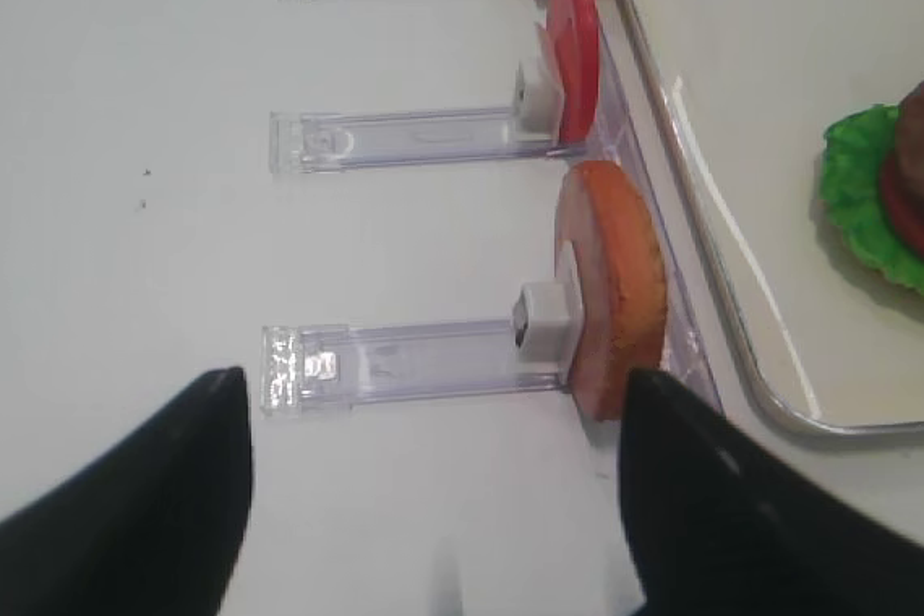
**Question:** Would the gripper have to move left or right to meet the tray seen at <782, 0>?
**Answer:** right

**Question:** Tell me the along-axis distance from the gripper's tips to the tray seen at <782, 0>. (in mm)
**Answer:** 359 millimetres

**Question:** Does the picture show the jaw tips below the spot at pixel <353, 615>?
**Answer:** no

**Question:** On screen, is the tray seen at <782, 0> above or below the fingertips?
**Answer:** above

